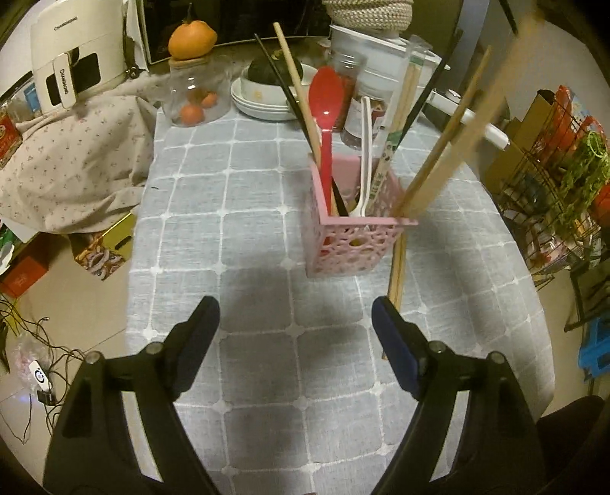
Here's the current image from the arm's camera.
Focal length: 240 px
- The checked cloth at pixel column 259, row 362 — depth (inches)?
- 7.4 inches.
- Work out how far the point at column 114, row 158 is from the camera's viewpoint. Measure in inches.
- 14.8 inches.
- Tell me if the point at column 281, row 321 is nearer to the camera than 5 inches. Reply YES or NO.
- NO.
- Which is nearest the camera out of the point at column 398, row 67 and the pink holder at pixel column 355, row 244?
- The pink holder at pixel column 355, row 244.
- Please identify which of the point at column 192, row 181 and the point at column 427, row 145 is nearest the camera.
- The point at column 192, row 181.
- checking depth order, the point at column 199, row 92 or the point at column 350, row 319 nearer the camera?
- The point at column 350, row 319.
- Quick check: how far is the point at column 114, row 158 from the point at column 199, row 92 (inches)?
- 9.6 inches.
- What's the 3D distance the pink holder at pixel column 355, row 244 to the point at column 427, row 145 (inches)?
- 14.3 inches.
